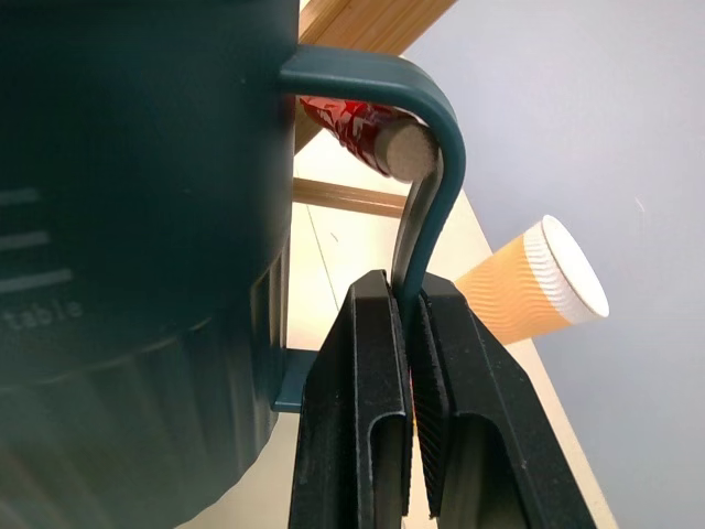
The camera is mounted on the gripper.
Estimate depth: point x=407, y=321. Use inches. 3.1 inches
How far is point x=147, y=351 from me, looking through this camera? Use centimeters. 6.8 centimeters
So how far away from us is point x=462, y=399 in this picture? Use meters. 0.060 meters
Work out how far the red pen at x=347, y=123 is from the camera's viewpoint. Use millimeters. 75 millimeters
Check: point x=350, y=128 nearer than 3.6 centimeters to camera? no
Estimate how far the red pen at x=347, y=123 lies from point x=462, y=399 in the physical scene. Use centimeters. 4.8 centimeters
